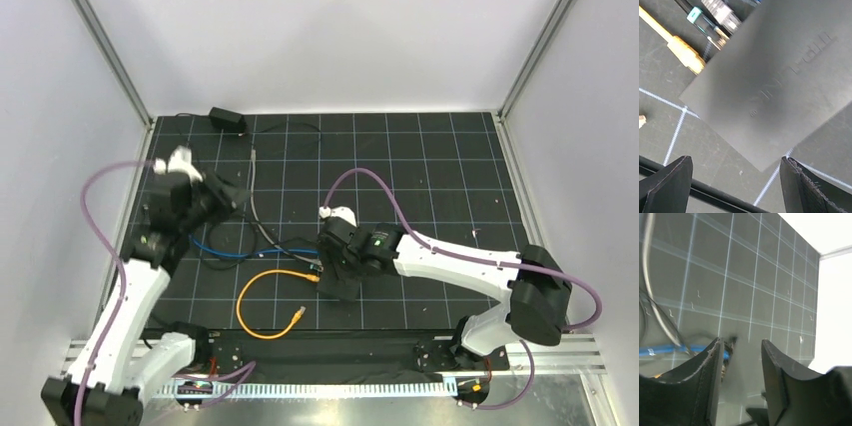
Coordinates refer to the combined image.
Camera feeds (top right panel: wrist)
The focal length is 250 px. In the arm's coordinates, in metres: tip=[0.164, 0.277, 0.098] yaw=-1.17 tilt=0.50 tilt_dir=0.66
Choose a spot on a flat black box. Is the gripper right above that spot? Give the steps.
Flat black box: pixel (808, 64)
Where the gripper would land: (746, 127)
Gap right in the picture: about 0.045 m
Gap up in the picture: about 0.053 m
Picture right, in the arm's axes = (cos(yaw), sin(yaw)) = (cos(-1.17), sin(-1.17)) = (0.390, -0.921)
Picture up, in the arm's axes = (-sin(yaw), cos(yaw)) = (0.921, 0.390)
Move = gap right * picture right + gap up * picture up = 0.045 * (0.390, -0.921) + 0.053 * (0.921, 0.390) = (0.066, -0.021) m
New position = tip + move = (0.164, 0.277) + (0.066, -0.021) = (0.230, 0.256) m
Length of the move = sqrt(0.066^2 + (-0.021)^2) = 0.069 m
Lined up (within 0.02 m)? 0.069 >= 0.02, so no
